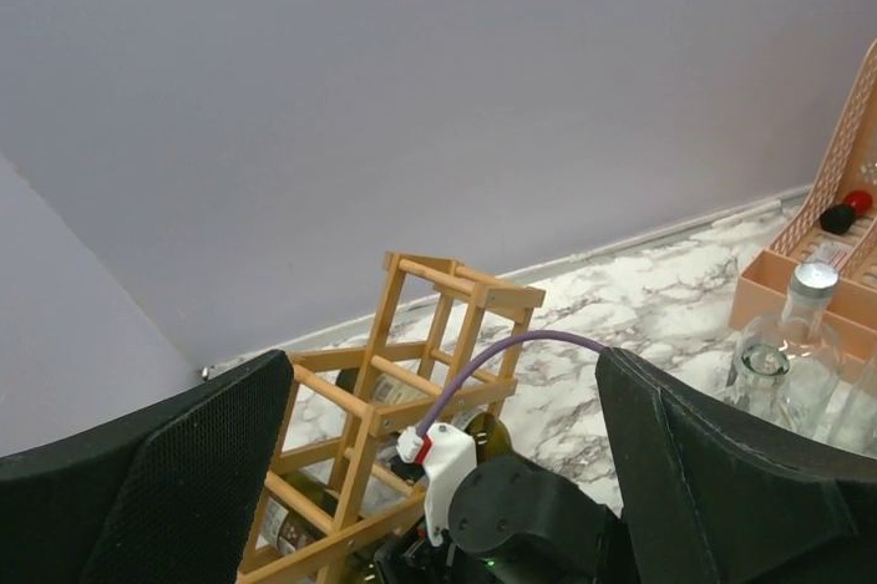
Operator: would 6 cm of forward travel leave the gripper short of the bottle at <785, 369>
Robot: Yes
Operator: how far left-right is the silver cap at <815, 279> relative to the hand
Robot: Right by 29 cm
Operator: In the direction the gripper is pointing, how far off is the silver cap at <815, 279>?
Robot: 21 cm
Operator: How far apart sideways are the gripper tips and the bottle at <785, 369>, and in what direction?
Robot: Right by 22 cm
